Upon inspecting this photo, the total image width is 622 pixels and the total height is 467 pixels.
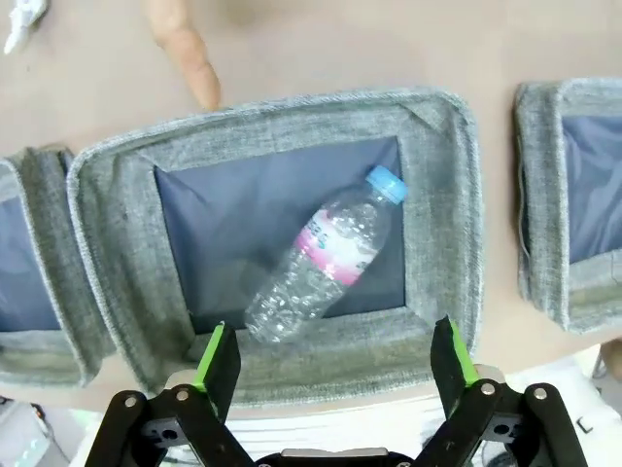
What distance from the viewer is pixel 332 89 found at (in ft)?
0.889

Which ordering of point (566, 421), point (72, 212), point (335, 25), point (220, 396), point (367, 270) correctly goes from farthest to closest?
point (367, 270) → point (335, 25) → point (72, 212) → point (220, 396) → point (566, 421)

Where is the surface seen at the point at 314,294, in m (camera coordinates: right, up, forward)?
(0.000, -0.043, 0.272)

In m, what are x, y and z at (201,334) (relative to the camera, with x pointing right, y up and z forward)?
(-0.110, -0.092, 0.324)

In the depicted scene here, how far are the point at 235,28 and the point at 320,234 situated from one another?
0.615ft

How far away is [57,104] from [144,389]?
28.5cm

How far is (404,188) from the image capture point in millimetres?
256

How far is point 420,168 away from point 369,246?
79 millimetres

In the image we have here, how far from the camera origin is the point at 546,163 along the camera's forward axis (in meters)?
0.234

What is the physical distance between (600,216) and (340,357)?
1.036 feet

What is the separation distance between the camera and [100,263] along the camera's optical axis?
0.770 ft

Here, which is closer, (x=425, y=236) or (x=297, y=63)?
(x=297, y=63)

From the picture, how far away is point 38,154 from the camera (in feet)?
0.770

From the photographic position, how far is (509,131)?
27.8 centimetres

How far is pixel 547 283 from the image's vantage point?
259mm

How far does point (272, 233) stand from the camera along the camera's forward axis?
29.8 centimetres

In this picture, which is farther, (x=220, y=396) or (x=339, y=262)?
(x=339, y=262)

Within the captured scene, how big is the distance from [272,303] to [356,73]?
0.649ft

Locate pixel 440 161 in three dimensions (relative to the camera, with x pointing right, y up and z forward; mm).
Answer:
(96, 59, 253)

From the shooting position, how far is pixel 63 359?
1.029ft

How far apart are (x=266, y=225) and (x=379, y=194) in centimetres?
9.9

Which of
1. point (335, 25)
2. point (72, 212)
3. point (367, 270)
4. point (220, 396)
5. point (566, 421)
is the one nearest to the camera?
point (566, 421)

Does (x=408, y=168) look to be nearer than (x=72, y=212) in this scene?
No
